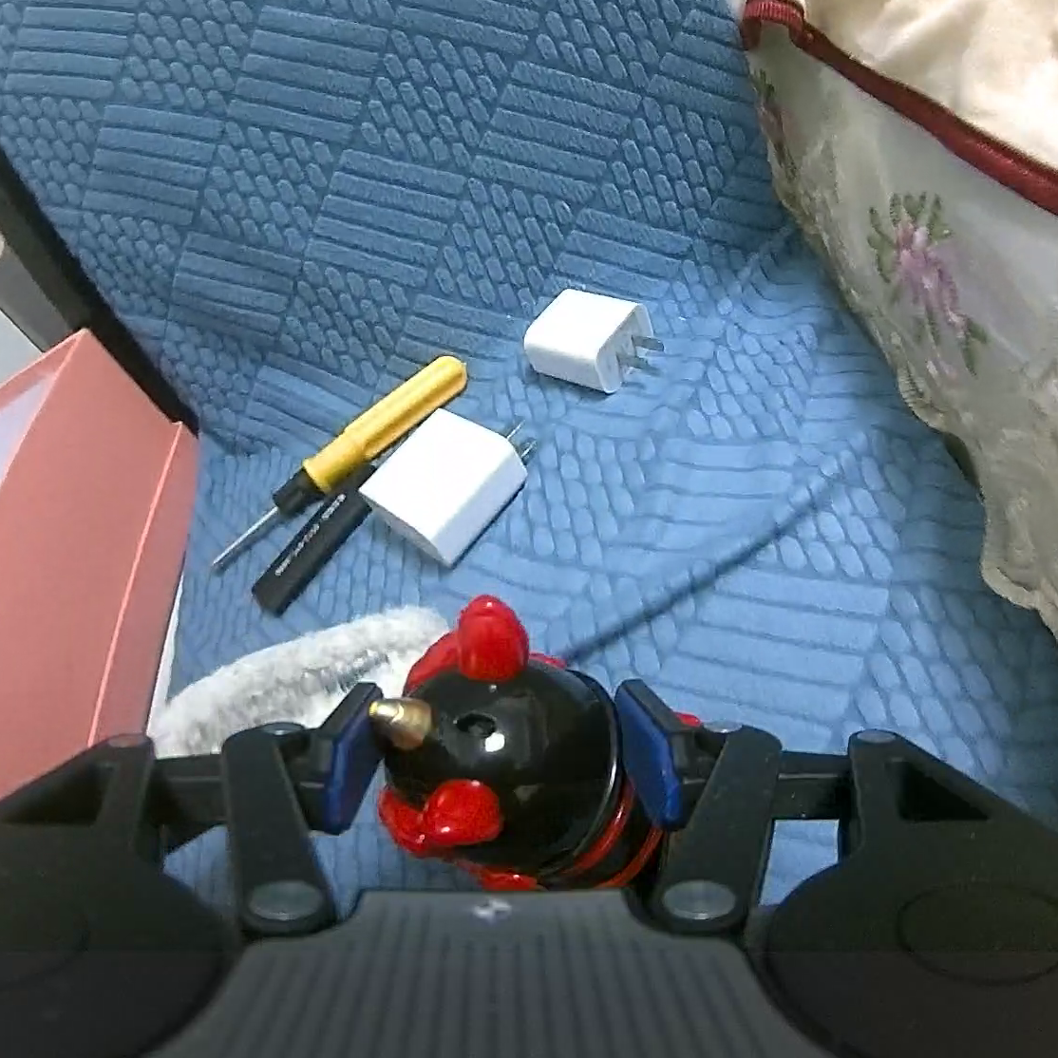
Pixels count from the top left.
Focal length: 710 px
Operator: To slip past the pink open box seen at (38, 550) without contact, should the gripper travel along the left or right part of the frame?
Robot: right
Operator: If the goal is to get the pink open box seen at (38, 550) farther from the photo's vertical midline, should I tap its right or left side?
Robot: right
